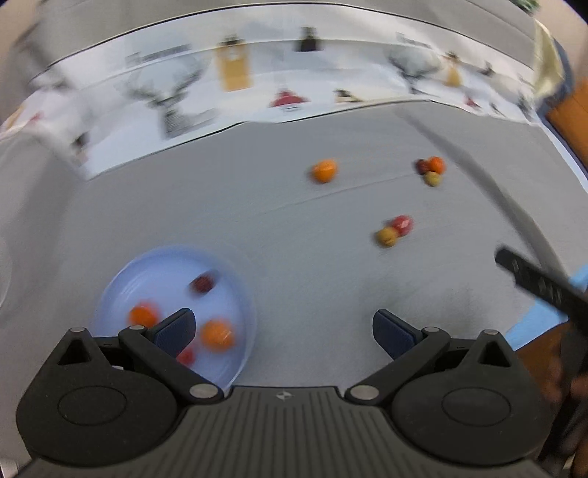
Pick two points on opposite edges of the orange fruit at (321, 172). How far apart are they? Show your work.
Physical size ≈ 4.2 cm
Endpoints: (313, 177), (337, 165)
Apparent size = √((337 − 313)² + (177 − 165)²) = 27 px
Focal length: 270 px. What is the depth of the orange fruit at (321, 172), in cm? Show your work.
Depth = focal length × physical size ÷ apparent size = 270 × 4.2 ÷ 27 = 42.0 cm
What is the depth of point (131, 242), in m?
0.355
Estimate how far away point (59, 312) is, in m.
0.255
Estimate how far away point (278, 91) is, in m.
0.538
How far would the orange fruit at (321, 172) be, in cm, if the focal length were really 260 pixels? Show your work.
Depth = focal length × physical size ÷ apparent size = 260 × 4.2 ÷ 27 = 40.4 cm
